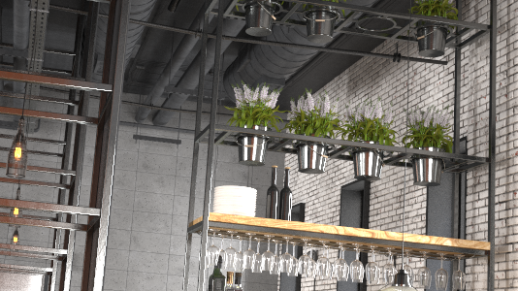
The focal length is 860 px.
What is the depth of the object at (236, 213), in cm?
675.0
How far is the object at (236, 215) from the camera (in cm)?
674.5
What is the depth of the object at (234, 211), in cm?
675.3
